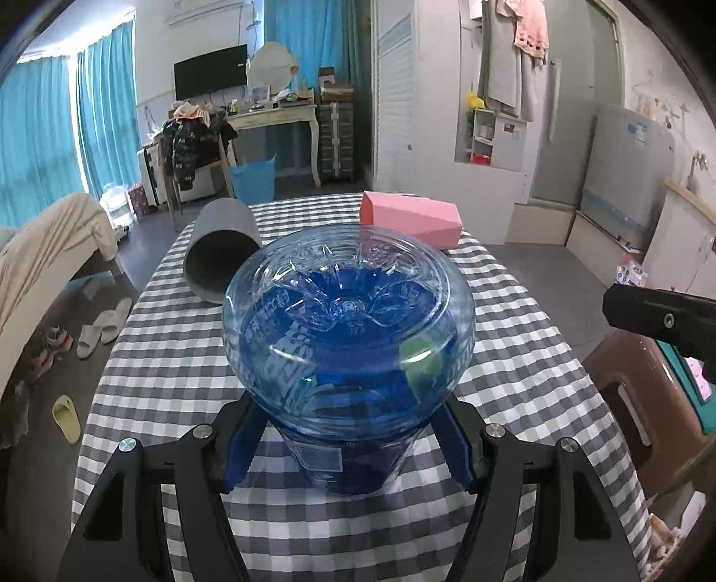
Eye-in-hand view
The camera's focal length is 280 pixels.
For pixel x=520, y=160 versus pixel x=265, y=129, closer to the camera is pixel x=520, y=160.
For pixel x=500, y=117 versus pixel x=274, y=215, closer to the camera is pixel x=274, y=215.
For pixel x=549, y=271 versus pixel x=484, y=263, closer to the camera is pixel x=484, y=263.
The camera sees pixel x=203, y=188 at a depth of 207 centimetres.
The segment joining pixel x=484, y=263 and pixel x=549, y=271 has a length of 134 centimetres.
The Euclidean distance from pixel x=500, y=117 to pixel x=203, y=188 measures 233 centimetres.
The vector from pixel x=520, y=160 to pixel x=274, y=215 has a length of 136 centimetres.
